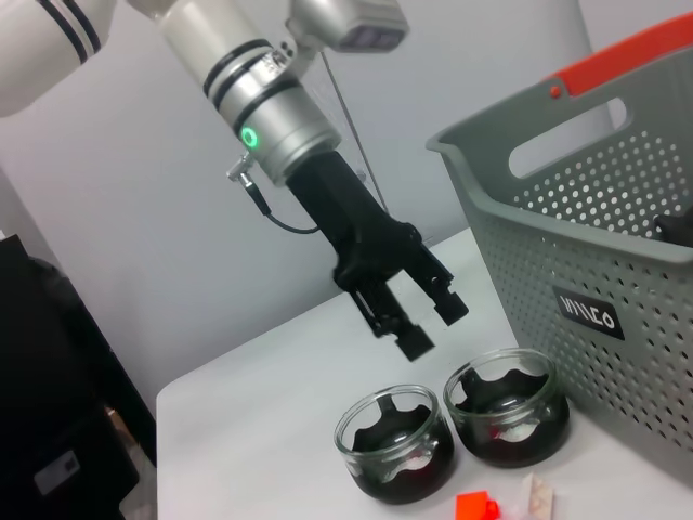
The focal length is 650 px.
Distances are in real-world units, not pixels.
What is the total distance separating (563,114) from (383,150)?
37.4 centimetres

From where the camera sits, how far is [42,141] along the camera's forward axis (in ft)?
2.505

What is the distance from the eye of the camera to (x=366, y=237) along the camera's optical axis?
44.4cm

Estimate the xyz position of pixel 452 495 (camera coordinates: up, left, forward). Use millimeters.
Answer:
(-148, -63, 421)

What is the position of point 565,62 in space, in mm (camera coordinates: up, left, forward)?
(274, -290, 901)

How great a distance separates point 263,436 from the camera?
0.590 m

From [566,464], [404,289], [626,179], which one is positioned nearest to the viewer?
[566,464]

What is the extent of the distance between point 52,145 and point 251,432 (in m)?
0.421

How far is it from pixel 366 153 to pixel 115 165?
0.313m

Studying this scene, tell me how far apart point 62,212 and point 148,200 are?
0.326 feet

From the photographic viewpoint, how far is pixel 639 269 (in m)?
0.288

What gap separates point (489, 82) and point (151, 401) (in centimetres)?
62.0

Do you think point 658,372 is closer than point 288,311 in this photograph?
Yes

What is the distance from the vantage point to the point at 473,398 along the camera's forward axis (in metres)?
0.468

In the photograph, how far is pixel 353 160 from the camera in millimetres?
868

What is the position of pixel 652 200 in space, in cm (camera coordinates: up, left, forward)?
(5.3, -25.3, 55.9)

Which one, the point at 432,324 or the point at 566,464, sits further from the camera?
the point at 432,324

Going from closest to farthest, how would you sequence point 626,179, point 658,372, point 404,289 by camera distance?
point 658,372
point 626,179
point 404,289

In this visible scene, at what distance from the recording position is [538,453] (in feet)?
1.360

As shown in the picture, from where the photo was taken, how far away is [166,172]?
2.647 feet

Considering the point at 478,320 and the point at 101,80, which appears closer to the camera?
the point at 478,320

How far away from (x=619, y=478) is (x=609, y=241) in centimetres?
16.3

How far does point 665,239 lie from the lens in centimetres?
56.1
